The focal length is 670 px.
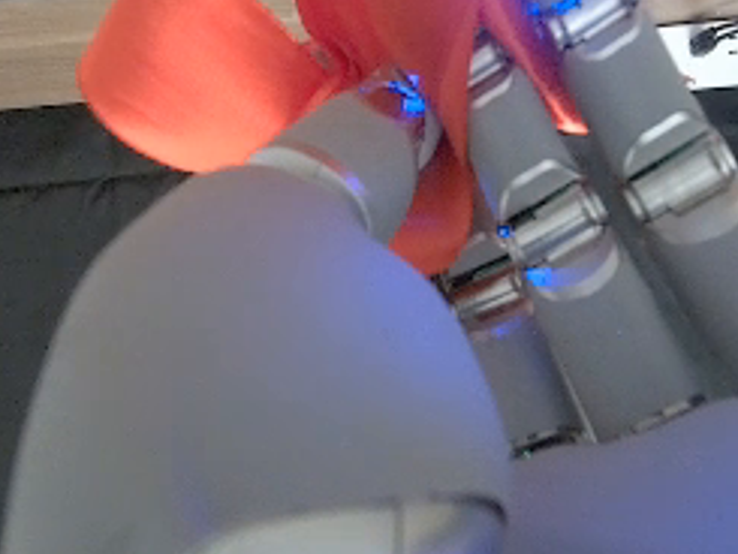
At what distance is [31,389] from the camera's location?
90.7 centimetres

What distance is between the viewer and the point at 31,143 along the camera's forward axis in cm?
86.7

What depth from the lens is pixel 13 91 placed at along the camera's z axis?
71.1 centimetres

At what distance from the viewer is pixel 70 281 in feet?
2.901
